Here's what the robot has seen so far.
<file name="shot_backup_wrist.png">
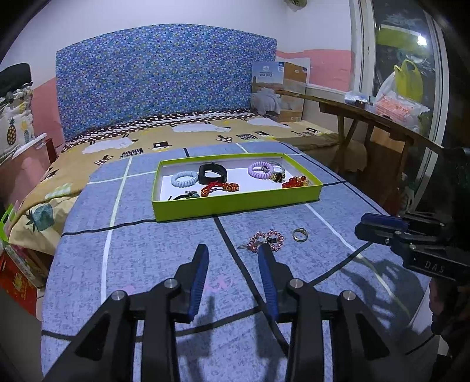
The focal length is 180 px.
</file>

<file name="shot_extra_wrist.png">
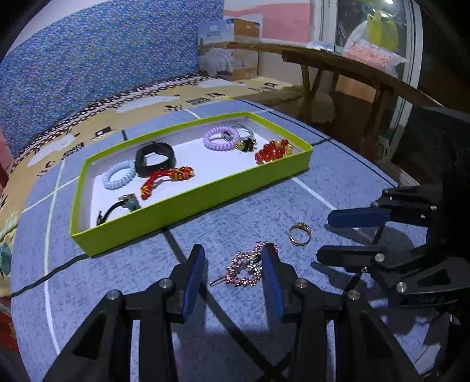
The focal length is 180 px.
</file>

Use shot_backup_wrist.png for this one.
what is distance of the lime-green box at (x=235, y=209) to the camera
It's about 263 mm away.

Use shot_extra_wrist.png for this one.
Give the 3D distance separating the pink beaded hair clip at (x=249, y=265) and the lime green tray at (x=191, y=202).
I'd say 72 mm.

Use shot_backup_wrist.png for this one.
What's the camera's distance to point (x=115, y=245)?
I'd say 195 mm.

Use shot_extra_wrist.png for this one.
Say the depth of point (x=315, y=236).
About 154 mm from the camera.

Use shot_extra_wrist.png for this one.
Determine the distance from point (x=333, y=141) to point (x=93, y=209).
It's about 404 mm.

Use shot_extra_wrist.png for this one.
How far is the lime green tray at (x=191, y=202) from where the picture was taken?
Estimated at 154 mm.

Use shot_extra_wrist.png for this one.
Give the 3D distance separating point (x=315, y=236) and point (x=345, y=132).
Just about 1218 mm.

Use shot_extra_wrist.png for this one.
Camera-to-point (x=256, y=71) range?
Around 1210 mm.

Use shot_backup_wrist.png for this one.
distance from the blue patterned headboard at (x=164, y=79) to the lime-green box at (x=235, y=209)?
Around 1370 mm.

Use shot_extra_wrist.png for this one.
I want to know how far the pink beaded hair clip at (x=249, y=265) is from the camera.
It's about 128 mm away.

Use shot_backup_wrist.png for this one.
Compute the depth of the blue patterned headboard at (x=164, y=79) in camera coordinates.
1088 mm or so.

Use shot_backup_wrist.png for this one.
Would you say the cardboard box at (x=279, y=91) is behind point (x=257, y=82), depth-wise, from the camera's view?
no

